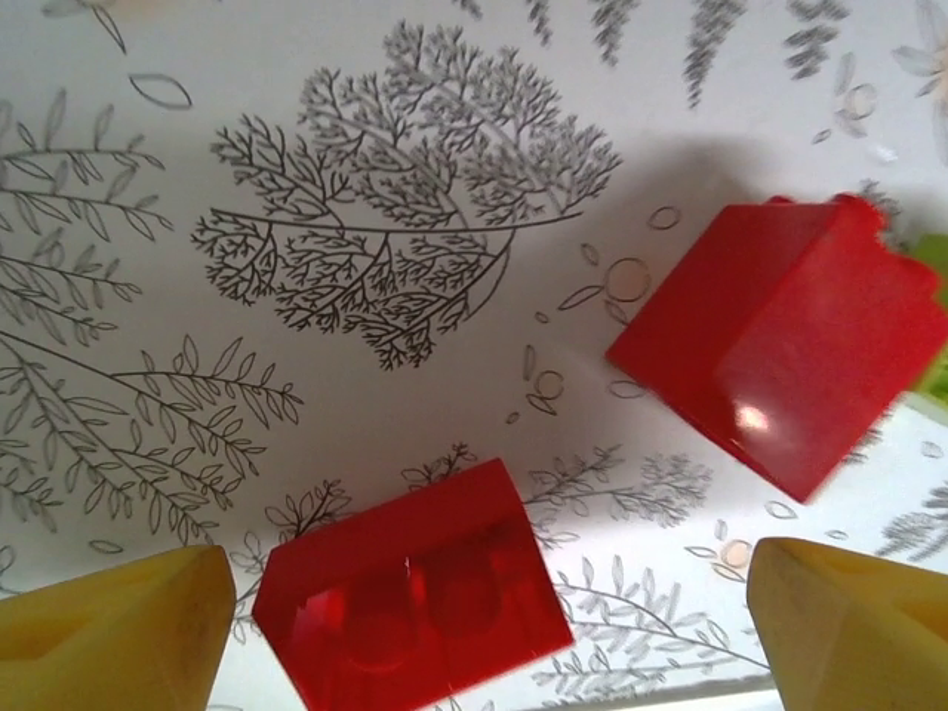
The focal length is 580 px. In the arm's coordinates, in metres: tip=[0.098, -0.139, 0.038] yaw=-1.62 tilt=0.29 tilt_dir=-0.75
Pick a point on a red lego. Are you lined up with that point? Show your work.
Red lego: pixel (416, 599)
Going straight down, the gripper lands at: (482, 545)
Error right in the picture ≈ -0.012 m
Error up in the picture ≈ -0.010 m
Picture right, in the arm's axes = (cos(yaw), sin(yaw)) = (cos(-1.62), sin(-1.62)) = (-0.049, -0.999)
Picture up, in the arm's axes = (-sin(yaw), cos(yaw)) = (0.999, -0.049)
Move = error right × picture right + error up × picture up = -0.012 × (-0.049, -0.999) + (-0.010) × (0.999, -0.049) = (-0.009, 0.012) m
Target = tip + move = (0.098, -0.139) + (-0.009, 0.012) = (0.089, -0.127) m
Length of the move = √((-0.009)² + 0.012²) = 0.015 m
Lined up (within 0.02 m)? 0.015 < 0.02, so yes
